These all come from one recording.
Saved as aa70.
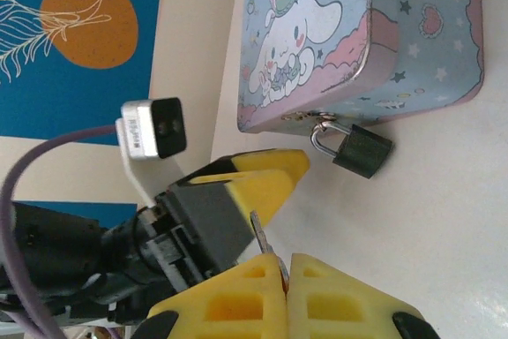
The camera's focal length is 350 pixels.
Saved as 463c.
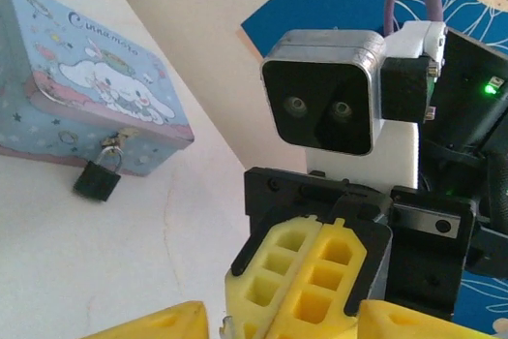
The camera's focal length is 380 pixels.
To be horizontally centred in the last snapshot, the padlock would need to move right.
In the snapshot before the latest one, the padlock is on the right.
